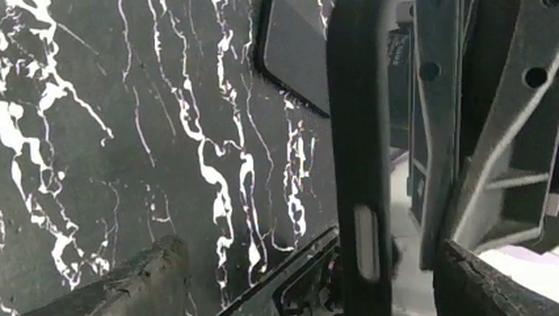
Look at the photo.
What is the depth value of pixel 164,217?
40 centimetres
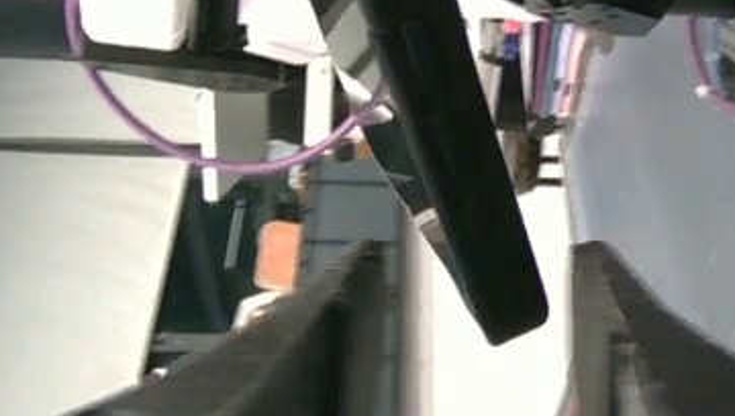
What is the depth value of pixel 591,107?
90 centimetres
